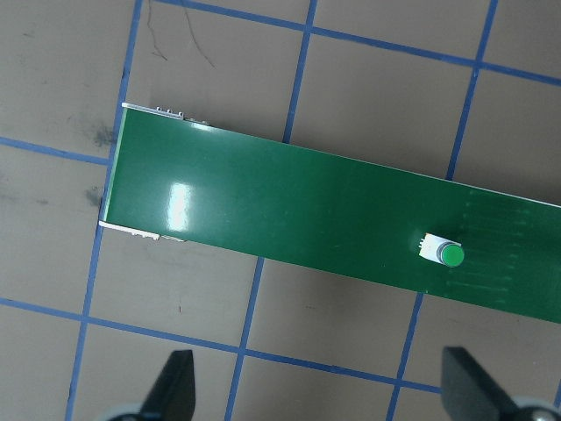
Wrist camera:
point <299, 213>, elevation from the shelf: 0.0 cm
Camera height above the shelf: 51.9 cm
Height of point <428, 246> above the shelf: 1.5 cm
